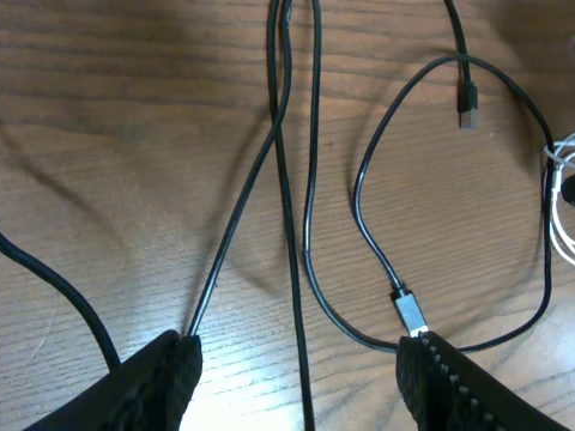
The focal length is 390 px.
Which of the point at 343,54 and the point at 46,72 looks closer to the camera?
the point at 46,72

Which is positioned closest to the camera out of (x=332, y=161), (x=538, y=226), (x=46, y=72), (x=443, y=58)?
(x=46, y=72)

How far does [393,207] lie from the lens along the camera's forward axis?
27.3 cm

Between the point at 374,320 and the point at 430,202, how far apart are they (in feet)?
0.313

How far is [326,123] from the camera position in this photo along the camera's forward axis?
0.843 ft

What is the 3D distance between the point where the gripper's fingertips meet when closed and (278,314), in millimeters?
150

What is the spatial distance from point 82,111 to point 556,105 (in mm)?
370

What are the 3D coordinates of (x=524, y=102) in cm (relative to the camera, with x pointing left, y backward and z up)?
(-19.8, -31.6, 9.5)

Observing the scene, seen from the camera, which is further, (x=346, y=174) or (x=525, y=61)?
(x=525, y=61)

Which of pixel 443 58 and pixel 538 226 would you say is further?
pixel 538 226

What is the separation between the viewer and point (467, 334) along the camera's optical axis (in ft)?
0.957

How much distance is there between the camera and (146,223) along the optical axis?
21.8 centimetres

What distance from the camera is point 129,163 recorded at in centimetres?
21.6

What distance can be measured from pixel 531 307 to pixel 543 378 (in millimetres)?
63

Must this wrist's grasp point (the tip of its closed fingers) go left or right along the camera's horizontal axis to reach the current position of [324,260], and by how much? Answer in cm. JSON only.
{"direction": "right", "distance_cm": 2.1}

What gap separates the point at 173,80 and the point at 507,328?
0.306m

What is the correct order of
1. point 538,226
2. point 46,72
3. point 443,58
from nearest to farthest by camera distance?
point 46,72, point 443,58, point 538,226

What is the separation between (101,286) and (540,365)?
1.124ft

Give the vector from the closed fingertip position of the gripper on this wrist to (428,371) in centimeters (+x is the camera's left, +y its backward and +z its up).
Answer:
(-3.0, 0.8, -0.2)

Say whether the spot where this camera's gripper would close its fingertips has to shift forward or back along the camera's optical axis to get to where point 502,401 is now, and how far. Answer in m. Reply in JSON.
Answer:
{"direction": "back", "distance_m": 0.033}

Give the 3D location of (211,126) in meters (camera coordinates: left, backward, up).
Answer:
(0.045, -0.232, 0.053)

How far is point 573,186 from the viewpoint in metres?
0.265

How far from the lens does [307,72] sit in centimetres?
25.3

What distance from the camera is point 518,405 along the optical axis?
0.060 metres

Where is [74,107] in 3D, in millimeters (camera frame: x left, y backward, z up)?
(112, -208, 57)

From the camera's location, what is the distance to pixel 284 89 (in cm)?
24.6

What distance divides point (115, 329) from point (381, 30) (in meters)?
0.258
